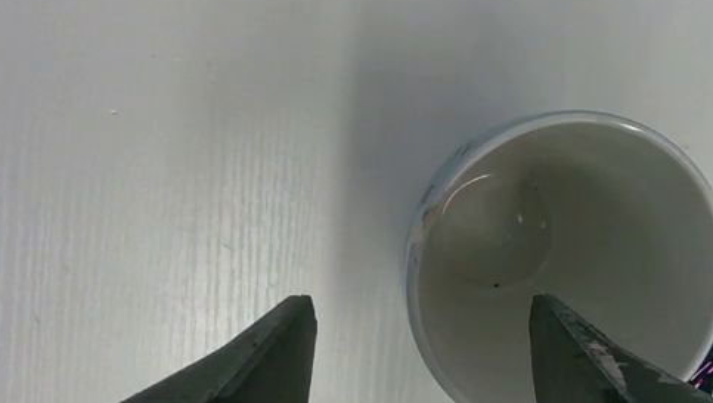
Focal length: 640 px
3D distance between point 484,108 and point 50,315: 0.185 m
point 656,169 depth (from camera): 0.156 m
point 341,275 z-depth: 0.253 m
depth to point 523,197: 0.247 m
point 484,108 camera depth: 0.248 m
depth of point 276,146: 0.250 m
